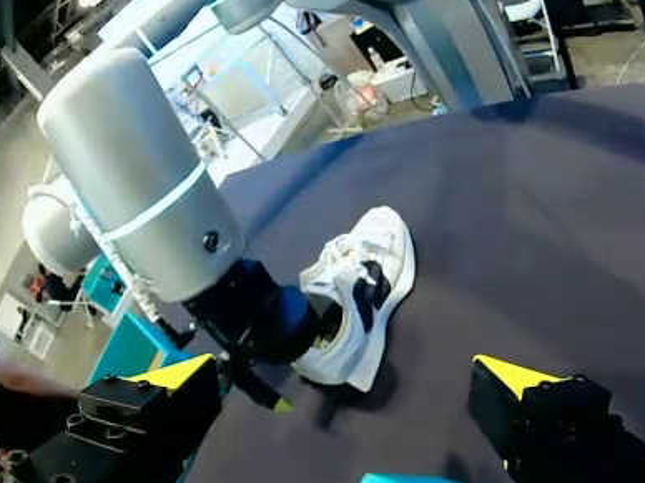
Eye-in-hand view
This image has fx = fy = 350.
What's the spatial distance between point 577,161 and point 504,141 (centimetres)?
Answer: 14.7 centimetres
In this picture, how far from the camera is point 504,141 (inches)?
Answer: 20.8 inches
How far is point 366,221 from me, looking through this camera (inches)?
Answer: 20.6 inches
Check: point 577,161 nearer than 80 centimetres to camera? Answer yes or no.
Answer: yes
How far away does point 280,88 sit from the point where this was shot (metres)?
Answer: 3.669 metres
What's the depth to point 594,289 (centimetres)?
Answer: 30.6 centimetres
